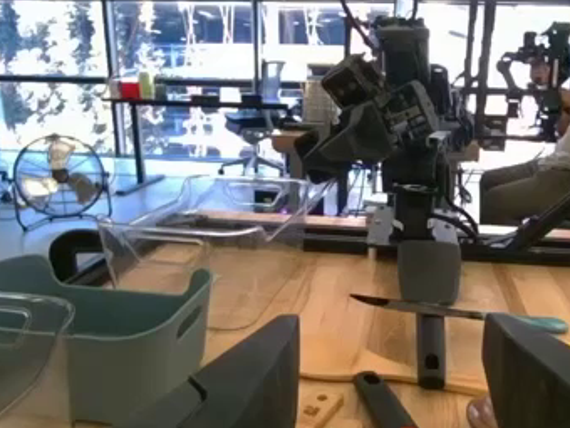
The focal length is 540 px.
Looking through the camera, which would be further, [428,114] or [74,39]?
[74,39]

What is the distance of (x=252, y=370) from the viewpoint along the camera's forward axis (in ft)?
0.258

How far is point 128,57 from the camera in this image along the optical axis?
452.0cm

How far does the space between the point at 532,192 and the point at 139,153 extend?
10.799ft

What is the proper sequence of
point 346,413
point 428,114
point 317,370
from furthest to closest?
1. point 428,114
2. point 317,370
3. point 346,413

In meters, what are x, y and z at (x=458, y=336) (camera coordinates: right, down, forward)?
(0.174, 0.122, 0.523)

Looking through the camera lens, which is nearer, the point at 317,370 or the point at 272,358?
the point at 272,358

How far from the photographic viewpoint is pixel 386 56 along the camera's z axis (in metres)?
0.608

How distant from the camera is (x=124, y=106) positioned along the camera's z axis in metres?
4.592

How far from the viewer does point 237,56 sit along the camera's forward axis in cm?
434.9

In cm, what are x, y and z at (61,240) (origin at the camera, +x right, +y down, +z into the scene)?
(-28.2, 3.5, 72.5)

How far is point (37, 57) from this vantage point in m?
4.655

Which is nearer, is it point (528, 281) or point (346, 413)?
point (346, 413)

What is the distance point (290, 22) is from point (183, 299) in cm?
405.4

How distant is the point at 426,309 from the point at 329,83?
27.4 cm

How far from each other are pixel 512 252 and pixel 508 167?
1.843 meters

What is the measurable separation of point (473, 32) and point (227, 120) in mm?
1992

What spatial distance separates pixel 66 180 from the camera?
3.862m

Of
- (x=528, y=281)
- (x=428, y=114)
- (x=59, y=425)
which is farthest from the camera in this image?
(x=528, y=281)

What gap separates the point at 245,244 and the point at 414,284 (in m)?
0.200

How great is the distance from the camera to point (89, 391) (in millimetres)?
386

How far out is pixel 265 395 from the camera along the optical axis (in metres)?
0.076

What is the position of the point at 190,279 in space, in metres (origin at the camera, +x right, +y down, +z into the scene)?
(-0.083, 0.059, 0.498)
